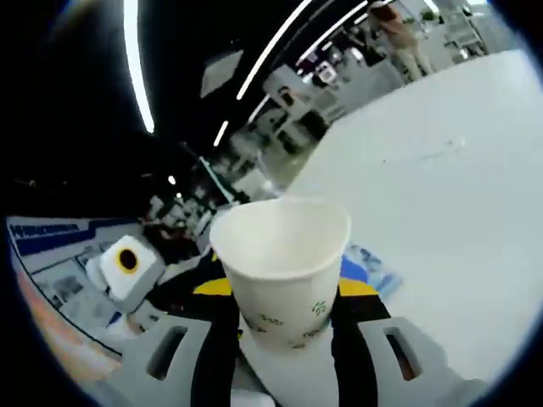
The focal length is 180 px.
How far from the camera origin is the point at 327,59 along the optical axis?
2641mm

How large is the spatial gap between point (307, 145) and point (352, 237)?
14.062 ft

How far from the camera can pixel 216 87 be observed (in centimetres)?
292.4

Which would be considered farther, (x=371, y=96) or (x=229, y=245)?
(x=371, y=96)

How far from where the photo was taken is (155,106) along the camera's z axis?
2.149 m

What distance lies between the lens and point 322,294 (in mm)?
62

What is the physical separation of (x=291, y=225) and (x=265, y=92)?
4.640 meters

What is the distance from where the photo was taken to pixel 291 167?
408.7cm

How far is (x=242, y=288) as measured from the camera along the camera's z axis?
6.1 cm

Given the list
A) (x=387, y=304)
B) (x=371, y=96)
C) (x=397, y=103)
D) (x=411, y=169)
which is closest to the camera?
(x=387, y=304)

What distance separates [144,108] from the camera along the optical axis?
5.623ft

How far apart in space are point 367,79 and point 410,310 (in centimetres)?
111.8

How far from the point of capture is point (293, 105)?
3238 millimetres

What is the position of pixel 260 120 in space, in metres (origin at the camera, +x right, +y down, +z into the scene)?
(-0.534, -1.972, 4.253)

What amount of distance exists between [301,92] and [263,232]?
11.846 ft

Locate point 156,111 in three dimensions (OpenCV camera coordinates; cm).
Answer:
(-212.4, -148.5, 225.7)

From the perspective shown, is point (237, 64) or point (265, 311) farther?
point (237, 64)

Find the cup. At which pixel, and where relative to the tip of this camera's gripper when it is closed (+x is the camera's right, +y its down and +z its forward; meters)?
(284, 254), offset (-0.010, -0.034, -0.063)
